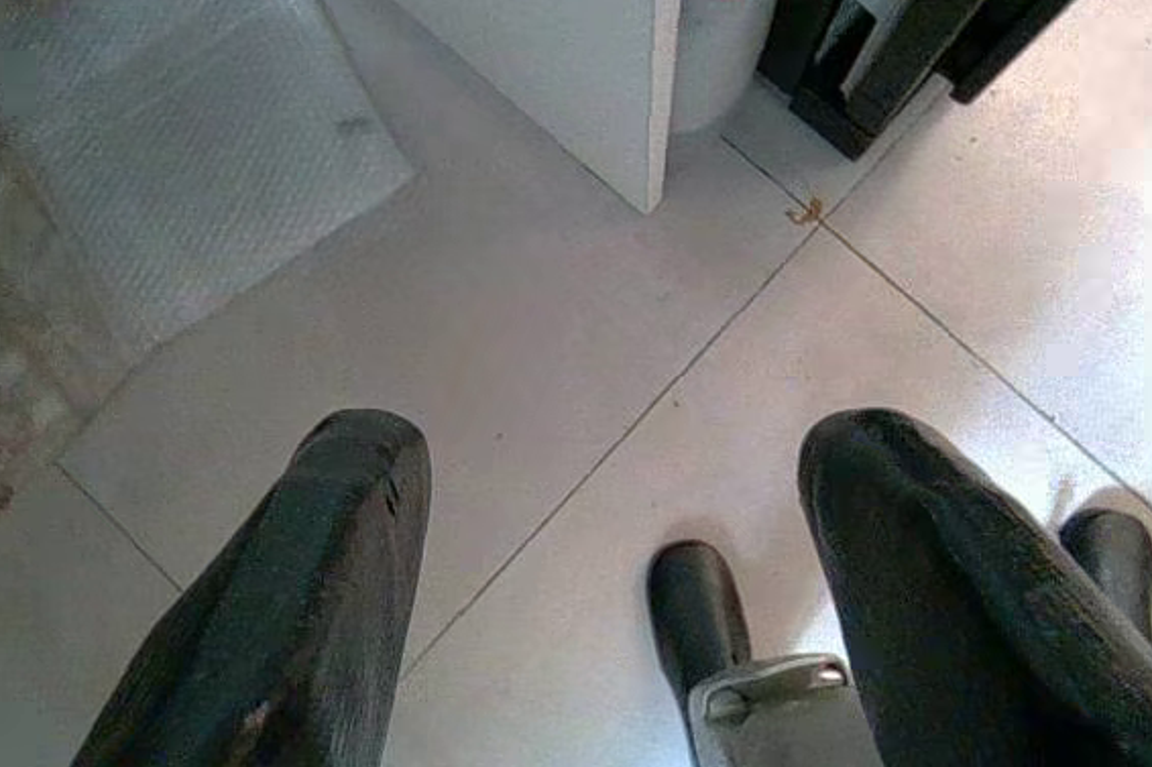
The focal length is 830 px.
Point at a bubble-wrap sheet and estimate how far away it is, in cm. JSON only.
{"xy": [188, 114], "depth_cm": 68.5}
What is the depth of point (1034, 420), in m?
0.628
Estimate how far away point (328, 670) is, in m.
0.062
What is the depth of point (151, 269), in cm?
68.4
